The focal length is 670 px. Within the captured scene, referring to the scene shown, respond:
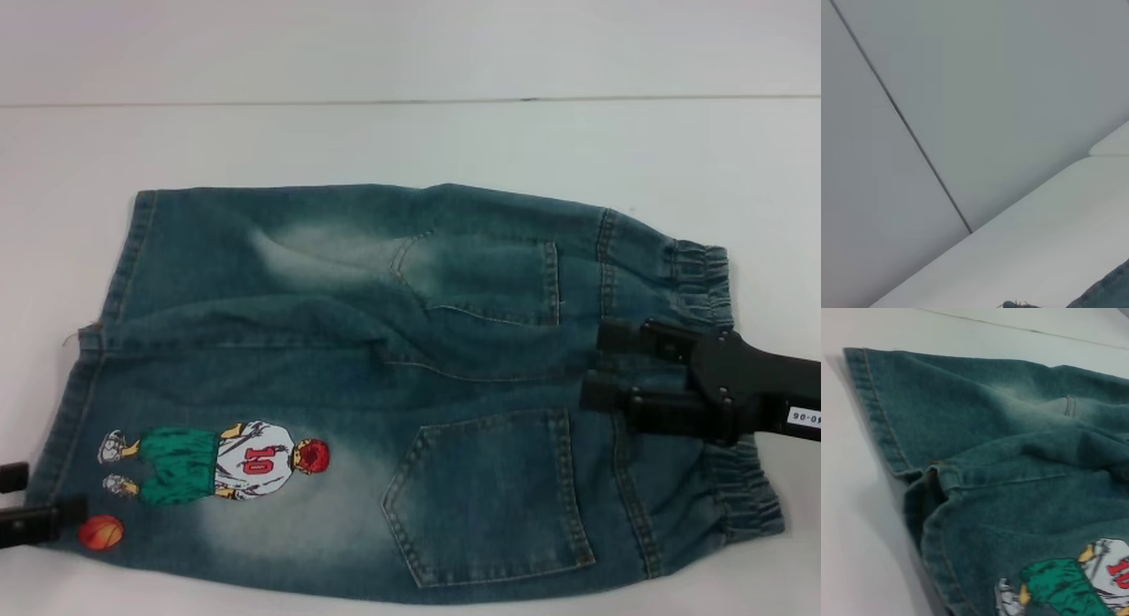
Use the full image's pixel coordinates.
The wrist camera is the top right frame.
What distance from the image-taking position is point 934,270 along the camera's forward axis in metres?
0.849

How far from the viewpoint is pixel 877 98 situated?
869 mm

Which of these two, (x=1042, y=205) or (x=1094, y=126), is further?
(x=1094, y=126)

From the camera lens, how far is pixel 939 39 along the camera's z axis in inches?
35.29

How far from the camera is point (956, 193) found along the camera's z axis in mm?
916

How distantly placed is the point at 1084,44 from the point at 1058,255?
391 millimetres

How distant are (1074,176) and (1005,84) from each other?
0.159 metres

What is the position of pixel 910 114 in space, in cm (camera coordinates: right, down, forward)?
(-8.6, -5.2, 88.8)

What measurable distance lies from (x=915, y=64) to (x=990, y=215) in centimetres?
23.1

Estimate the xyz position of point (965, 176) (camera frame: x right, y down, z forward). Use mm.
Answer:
(-13, 31, 919)

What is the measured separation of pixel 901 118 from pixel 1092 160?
10.47 inches

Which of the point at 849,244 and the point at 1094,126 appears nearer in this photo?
the point at 849,244

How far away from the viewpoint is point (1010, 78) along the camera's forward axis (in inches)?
36.86

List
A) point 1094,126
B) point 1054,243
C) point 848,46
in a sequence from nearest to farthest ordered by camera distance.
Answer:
1. point 1054,243
2. point 848,46
3. point 1094,126

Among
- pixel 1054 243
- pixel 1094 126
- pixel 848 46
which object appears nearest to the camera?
pixel 1054 243

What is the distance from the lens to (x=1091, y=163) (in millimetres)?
908

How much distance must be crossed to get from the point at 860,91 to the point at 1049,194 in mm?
281

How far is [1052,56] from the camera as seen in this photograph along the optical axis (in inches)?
37.72

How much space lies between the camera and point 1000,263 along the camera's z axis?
2.482 feet

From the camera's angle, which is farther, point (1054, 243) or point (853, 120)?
point (853, 120)

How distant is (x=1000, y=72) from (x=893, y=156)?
192 millimetres

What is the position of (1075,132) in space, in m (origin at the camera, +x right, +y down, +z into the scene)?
(0.145, -0.032, 0.977)

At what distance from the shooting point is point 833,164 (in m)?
0.852
